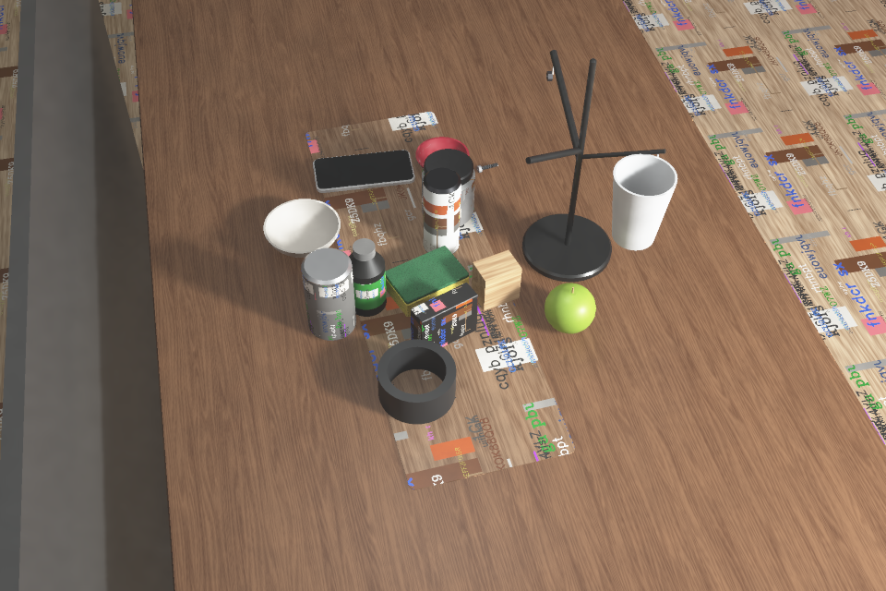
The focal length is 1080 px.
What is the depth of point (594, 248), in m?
1.57
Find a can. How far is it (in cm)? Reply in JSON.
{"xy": [329, 294], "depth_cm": 139.6}
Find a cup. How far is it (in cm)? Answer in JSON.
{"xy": [640, 210], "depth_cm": 137.4}
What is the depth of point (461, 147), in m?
1.71
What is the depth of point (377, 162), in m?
1.70
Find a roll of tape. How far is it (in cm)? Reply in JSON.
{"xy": [411, 360], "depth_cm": 142.5}
